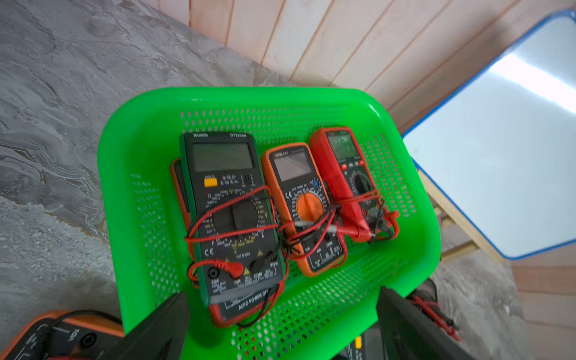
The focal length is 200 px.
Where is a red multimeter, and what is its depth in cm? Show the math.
Location: (340, 161)
Opposite edges: (326, 128), (369, 230)
Size in pixels = √((369 − 326)² + (230 − 128)²) = 111 px
Actual size ≈ 15.2 cm
Distance = focal length × actual size ÷ size in pixels = 200 × 15.2 ÷ 111 = 27.4 cm
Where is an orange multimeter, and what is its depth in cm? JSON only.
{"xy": [292, 178], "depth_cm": 27.9}
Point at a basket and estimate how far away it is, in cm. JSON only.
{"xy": [325, 309], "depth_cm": 22.8}
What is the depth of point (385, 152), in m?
0.323
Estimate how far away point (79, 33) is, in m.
0.268
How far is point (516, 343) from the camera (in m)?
0.439
